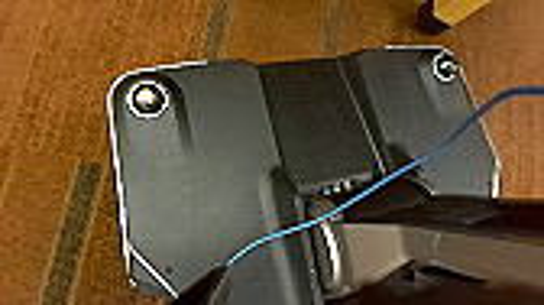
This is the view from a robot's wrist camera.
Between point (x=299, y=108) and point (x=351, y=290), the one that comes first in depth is point (x=351, y=290).
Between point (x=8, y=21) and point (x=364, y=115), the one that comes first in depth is point (x=364, y=115).
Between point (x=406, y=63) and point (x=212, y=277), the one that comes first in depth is point (x=212, y=277).
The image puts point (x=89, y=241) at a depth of 24.5 in.
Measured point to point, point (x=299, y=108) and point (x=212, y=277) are 16.5 in apart.
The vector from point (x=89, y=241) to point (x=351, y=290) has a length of 22.0 in.
